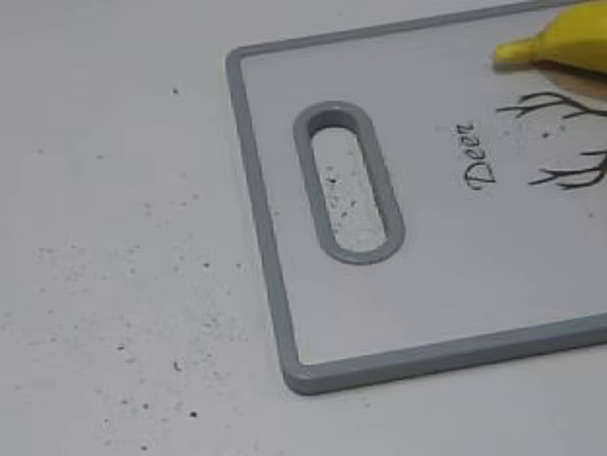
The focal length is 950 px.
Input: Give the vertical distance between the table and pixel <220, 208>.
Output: Pixel <220, 208> is 0.0 cm above the table.
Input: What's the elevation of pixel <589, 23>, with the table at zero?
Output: Measured up from the table, pixel <589, 23> is at 3.2 cm.
